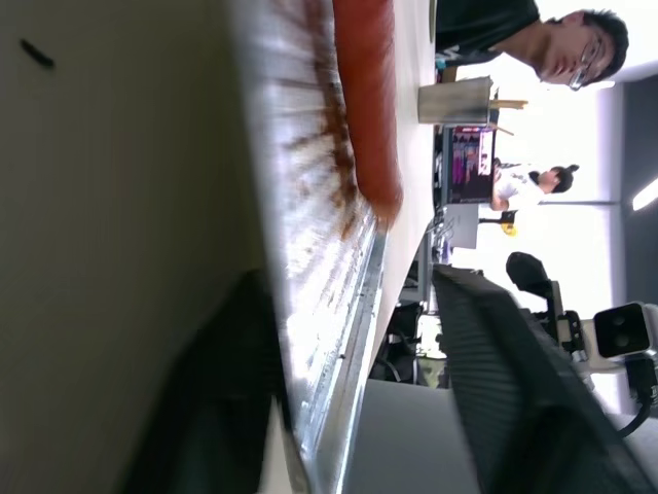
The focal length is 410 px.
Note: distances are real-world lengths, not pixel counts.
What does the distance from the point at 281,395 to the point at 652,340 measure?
1.238ft

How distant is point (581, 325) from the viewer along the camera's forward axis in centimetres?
35.4

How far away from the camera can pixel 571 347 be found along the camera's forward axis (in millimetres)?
349

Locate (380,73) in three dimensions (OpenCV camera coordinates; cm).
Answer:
(1.7, -5.9, 13.5)

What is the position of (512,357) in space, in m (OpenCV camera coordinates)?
(0.029, 0.018, 0.065)

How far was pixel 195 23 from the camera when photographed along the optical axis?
83mm

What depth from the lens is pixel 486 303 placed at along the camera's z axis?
74mm

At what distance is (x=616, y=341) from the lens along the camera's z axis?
13.39 inches

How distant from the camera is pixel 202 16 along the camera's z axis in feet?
0.278

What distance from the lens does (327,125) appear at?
146mm

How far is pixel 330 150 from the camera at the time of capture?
0.488 ft

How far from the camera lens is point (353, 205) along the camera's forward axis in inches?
6.90

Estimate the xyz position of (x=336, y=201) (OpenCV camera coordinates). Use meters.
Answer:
(0.003, -0.018, 0.155)
